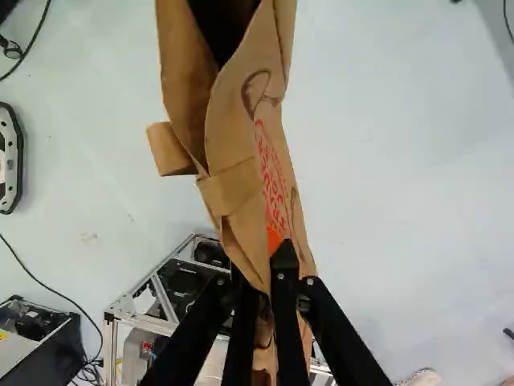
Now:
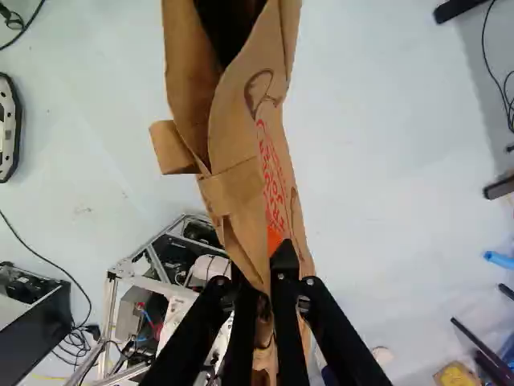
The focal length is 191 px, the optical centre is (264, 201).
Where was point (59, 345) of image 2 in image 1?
[72, 381]
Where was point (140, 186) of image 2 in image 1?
[146, 207]
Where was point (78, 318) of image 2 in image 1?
[90, 352]
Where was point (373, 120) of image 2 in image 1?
[393, 112]
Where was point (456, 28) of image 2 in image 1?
[472, 7]
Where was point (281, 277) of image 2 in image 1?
on the gripper
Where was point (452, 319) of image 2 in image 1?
[505, 330]
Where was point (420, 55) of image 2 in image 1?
[438, 38]
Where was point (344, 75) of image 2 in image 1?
[356, 67]
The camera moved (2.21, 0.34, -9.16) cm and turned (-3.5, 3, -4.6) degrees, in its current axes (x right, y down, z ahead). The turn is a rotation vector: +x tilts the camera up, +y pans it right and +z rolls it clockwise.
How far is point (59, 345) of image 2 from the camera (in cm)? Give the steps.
In image 1: (72, 381)
Lens distortion: too large to triangulate
Depth ≈ 131.0 cm
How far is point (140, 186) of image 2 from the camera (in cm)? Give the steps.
In image 1: (146, 207)
Lens distortion: small
Without the rotation = (146, 207) rotated by (3.5, -3, 4.6) degrees = (132, 185)
Parallax in x = 132 - 140 = -8 px, too small to triangulate
Depth ≈ 100.5 cm
